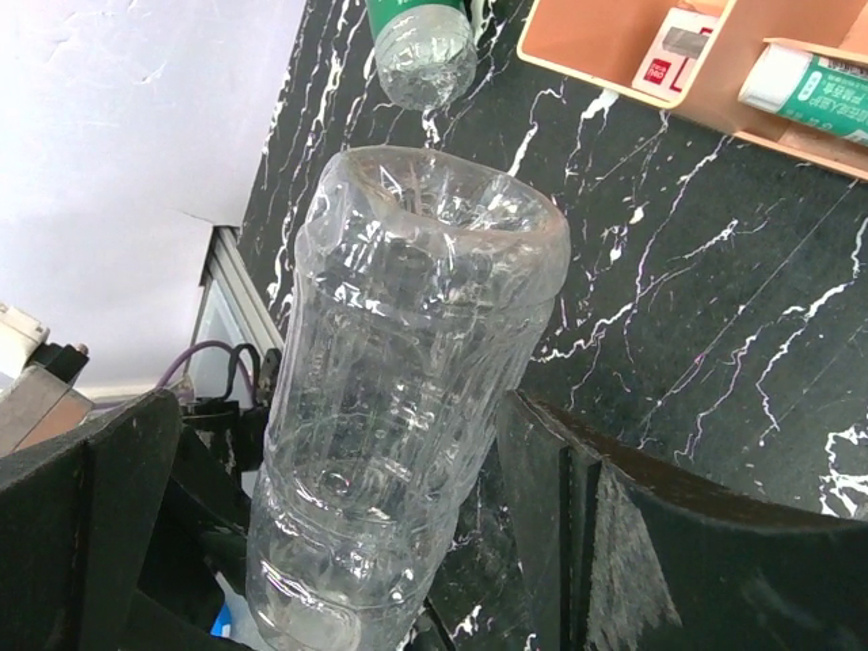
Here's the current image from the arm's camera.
Depth estimate for the white cap near (780, 67), please. Round it.
Answer: 0.19 metres
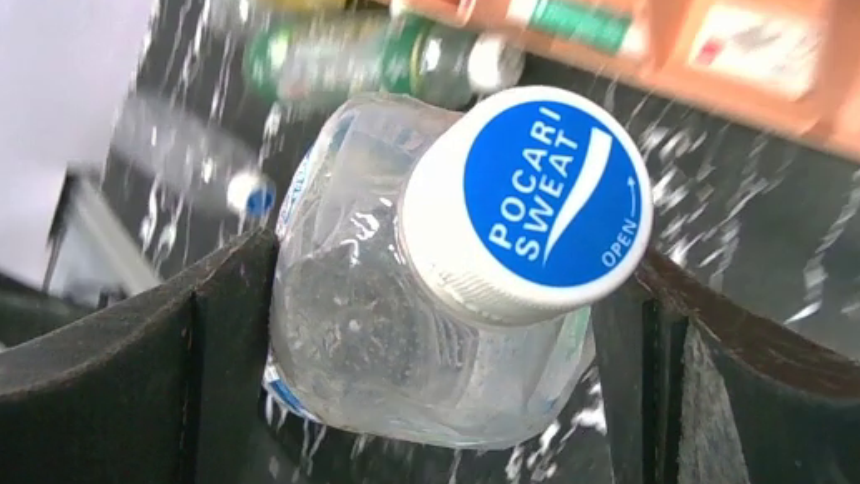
Depth estimate for the white cap near (526, 197), please. Round it.
Answer: 0.09 metres
